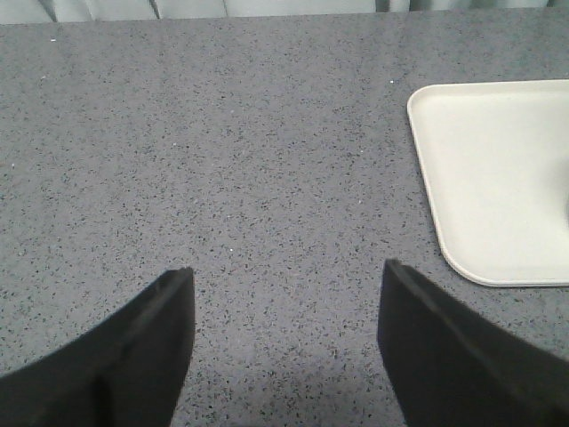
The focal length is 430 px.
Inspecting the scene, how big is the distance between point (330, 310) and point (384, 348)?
20.3 centimetres

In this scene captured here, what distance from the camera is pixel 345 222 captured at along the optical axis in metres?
0.357

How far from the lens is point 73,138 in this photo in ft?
1.428

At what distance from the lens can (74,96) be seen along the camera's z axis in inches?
18.75

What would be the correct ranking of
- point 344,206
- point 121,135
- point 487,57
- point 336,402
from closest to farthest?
point 336,402, point 344,206, point 121,135, point 487,57

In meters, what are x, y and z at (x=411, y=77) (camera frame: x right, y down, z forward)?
(0.134, -0.123, 0.467)

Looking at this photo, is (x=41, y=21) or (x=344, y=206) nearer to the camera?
(x=344, y=206)

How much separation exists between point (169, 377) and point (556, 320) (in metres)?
0.295

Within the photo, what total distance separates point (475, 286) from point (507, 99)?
0.214 meters

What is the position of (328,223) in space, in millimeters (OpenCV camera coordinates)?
(35, 25, 357)

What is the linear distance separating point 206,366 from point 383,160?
0.227 metres

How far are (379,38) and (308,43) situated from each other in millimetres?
83

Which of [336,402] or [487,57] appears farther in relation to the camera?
[487,57]

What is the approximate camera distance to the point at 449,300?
0.093 meters

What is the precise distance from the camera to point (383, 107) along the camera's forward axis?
440 millimetres

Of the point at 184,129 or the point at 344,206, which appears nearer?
the point at 344,206

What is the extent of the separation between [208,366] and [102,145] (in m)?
0.246

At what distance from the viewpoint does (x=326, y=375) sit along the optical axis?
0.284 m

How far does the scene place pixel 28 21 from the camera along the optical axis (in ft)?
1.894

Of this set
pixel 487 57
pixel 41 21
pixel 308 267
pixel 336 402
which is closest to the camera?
pixel 336 402

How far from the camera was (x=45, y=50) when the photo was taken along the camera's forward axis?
0.533 m

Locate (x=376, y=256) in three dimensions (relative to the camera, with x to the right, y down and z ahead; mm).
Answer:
(70, 48, 335)

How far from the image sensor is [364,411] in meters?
0.270
